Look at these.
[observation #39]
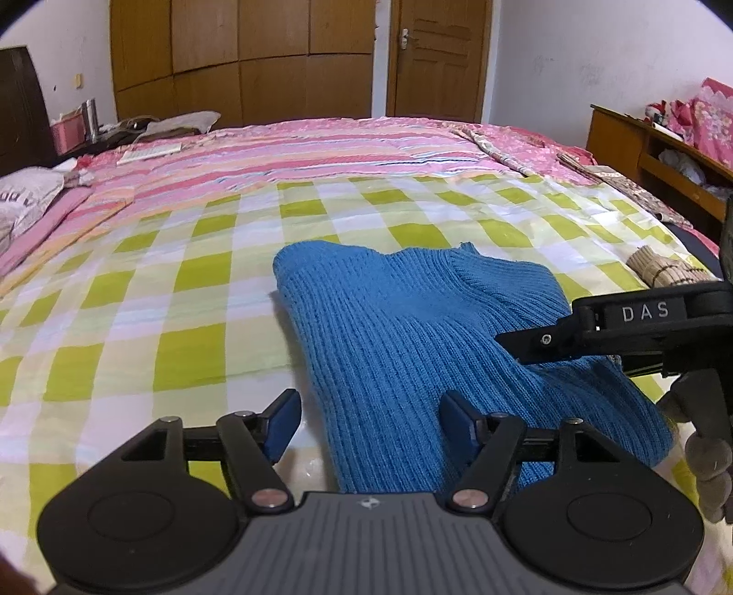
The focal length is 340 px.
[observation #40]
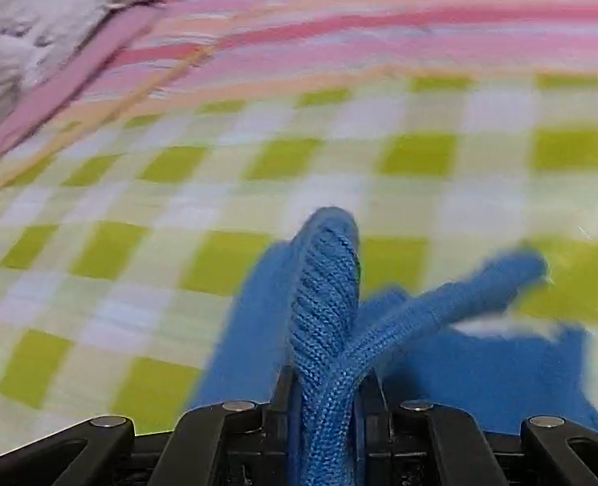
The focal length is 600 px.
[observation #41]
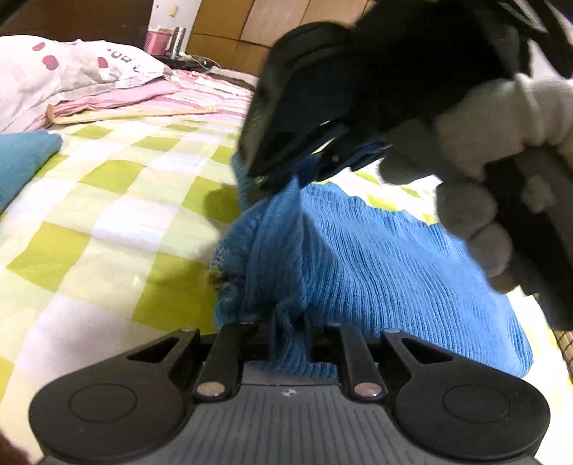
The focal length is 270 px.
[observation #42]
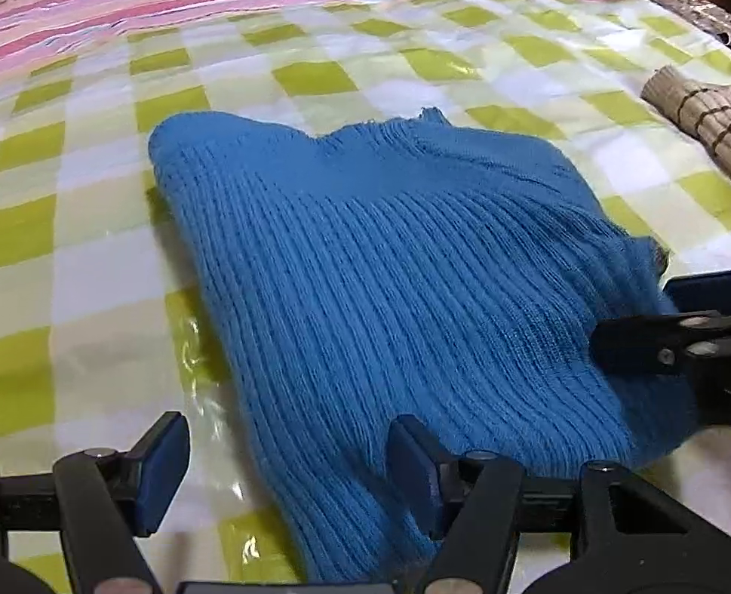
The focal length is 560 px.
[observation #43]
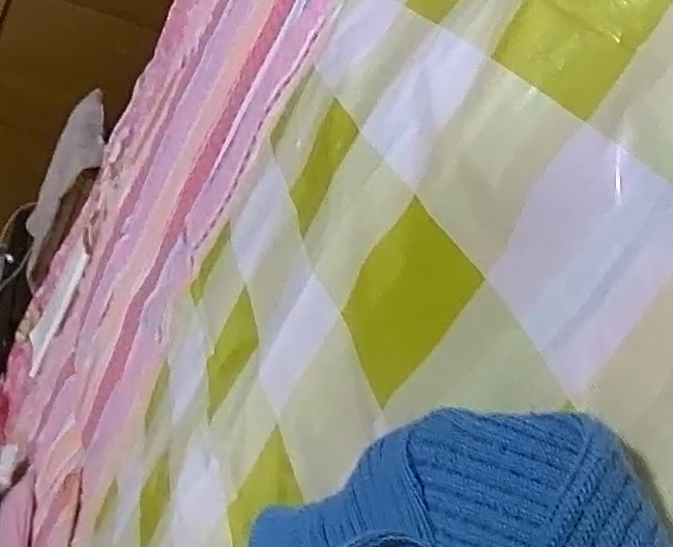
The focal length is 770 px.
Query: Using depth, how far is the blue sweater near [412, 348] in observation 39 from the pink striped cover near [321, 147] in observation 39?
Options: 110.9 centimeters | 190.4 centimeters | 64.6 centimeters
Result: 64.6 centimeters
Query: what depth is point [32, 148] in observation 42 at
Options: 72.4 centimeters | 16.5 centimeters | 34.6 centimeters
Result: 34.6 centimeters
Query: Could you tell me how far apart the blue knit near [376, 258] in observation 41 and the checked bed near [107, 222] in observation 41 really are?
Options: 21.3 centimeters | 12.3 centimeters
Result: 21.3 centimeters
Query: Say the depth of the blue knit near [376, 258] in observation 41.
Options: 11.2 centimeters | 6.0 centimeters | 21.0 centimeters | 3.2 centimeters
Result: 21.0 centimeters
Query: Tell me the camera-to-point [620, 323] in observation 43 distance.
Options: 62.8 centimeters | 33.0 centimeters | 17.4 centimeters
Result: 17.4 centimeters
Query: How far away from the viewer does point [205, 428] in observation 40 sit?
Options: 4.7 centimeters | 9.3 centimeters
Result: 9.3 centimeters
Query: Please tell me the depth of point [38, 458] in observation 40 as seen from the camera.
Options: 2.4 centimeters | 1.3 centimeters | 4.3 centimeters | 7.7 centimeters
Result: 7.7 centimeters
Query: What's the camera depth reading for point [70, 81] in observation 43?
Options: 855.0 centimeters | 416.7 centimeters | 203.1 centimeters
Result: 203.1 centimeters
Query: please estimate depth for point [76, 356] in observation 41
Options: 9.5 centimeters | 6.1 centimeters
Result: 9.5 centimeters
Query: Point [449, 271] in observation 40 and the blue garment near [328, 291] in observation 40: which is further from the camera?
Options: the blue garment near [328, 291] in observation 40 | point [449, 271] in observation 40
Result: point [449, 271] in observation 40
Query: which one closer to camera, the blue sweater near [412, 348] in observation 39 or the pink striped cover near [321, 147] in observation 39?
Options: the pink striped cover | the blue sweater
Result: the blue sweater
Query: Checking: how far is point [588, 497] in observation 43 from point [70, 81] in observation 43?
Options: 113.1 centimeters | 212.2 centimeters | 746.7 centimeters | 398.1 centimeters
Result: 212.2 centimeters
